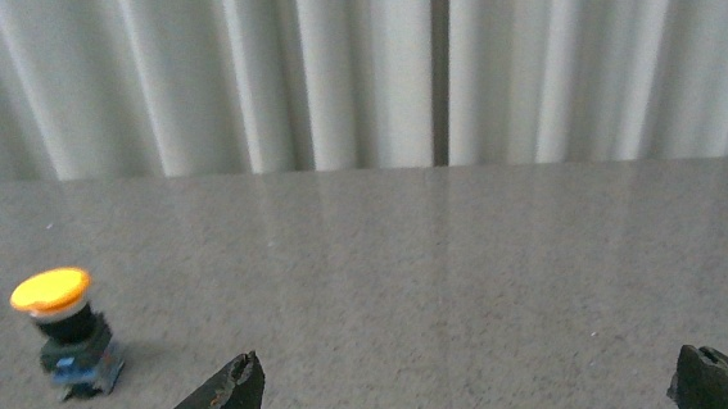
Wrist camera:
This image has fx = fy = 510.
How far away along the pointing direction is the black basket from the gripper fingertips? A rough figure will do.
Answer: I don't see a black basket.
